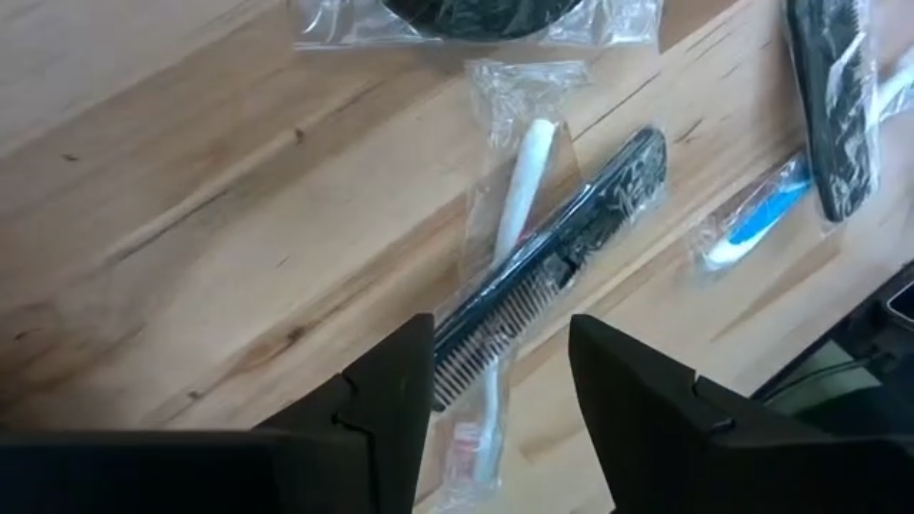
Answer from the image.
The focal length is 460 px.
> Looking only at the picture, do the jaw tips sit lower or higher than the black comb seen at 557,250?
lower
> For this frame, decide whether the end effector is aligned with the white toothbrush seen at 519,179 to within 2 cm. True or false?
false
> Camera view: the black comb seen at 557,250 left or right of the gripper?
right
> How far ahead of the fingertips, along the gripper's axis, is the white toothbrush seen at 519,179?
46 mm
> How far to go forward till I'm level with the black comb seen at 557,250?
51 mm
